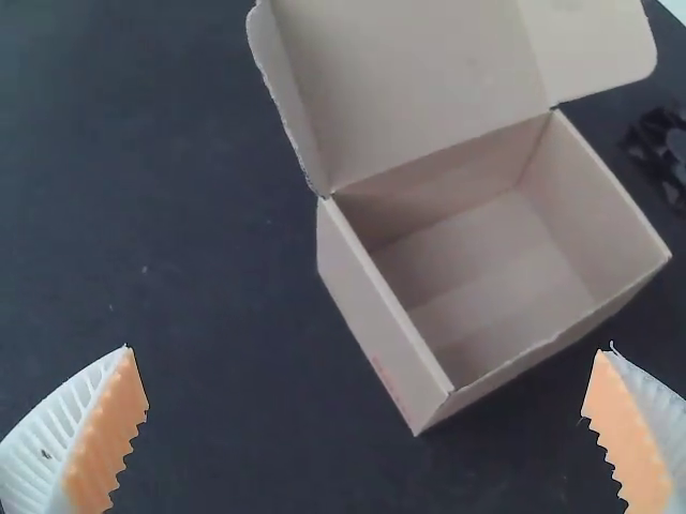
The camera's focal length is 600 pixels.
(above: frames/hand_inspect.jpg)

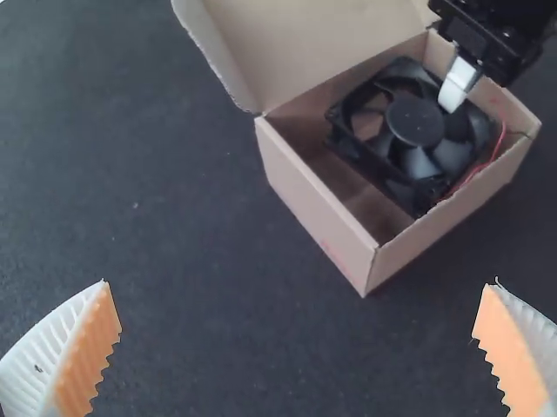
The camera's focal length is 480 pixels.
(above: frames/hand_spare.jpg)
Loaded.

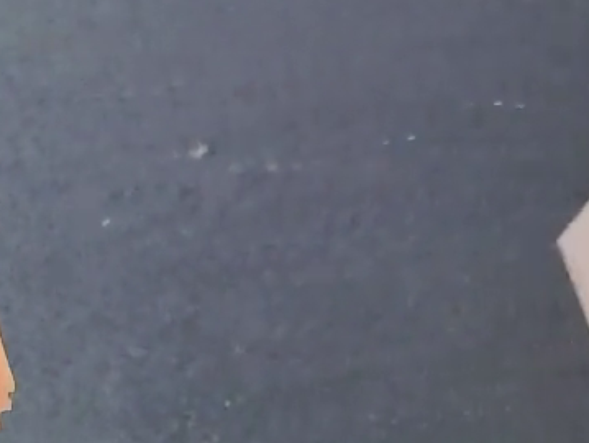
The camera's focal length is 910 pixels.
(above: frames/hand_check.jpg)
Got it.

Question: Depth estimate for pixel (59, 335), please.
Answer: Pixel (59, 335) appears at a camera distance of 26.9 centimeters.

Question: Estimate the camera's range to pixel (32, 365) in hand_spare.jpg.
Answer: The distance between the camera and pixel (32, 365) in hand_spare.jpg comes out to 8.7 centimeters.

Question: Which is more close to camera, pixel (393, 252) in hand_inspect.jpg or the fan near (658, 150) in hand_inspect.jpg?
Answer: Of the fan near (658, 150) in hand_inspect.jpg and pixel (393, 252) in hand_inspect.jpg, the one nearer the lens is pixel (393, 252) in hand_inspect.jpg.

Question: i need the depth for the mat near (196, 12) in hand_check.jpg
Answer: The estimated depth of the mat near (196, 12) in hand_check.jpg from the camera is 29.4 centimeters.

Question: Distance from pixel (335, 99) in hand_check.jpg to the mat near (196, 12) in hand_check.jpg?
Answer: A string stretched from the mat near (196, 12) in hand_check.jpg to pixel (335, 99) in hand_check.jpg would measure 5.6 centimeters.

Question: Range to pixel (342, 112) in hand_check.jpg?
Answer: The estimated depth of pixel (342, 112) in hand_check.jpg from the camera is 28.1 centimeters.

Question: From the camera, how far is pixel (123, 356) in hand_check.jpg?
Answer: The picture puts pixel (123, 356) in hand_check.jpg at a depth of 26.7 centimeters.

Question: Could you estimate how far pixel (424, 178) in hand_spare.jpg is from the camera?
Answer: The distance between the lens and pixel (424, 178) in hand_spare.jpg is 31.9 centimeters.

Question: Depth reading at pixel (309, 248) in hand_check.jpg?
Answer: The z-distance from the camera to pixel (309, 248) in hand_check.jpg is 27.1 centimeters.

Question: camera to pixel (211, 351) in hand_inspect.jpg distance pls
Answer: The camera is separated from pixel (211, 351) in hand_inspect.jpg by 35.5 centimeters.

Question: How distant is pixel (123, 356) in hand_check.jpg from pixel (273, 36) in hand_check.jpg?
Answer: A straight line from pixel (273, 36) in hand_check.jpg to pixel (123, 356) in hand_check.jpg would be 11.2 centimeters long.

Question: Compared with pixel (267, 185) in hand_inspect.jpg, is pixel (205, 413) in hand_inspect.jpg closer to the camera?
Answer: Yes

